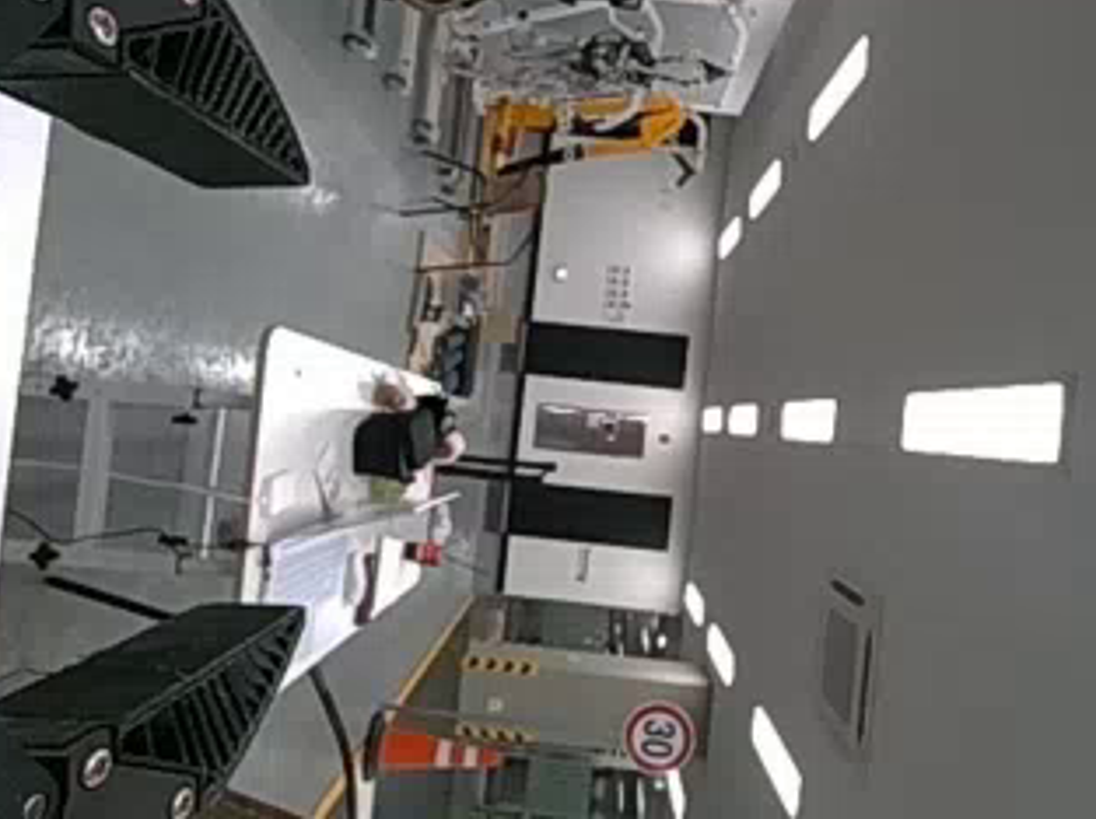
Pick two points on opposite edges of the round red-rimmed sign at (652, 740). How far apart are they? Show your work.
Actual size ≈ 45.5 cm
Opposite edges: (625, 740), (695, 740)
Size in pixels = 695 - 625 = 70 px
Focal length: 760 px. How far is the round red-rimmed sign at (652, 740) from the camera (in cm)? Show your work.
Distance = focal length × actual size / size in pixels = 760 × 45.5 / 70 = 494.0 cm
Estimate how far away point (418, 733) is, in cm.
467.5
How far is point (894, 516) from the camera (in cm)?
370.1
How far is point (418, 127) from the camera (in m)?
4.26
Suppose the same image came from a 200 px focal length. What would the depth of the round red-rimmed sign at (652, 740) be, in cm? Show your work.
Distance = focal length × actual size / size in pixels = 200 × 45.5 / 70 = 130.0 cm
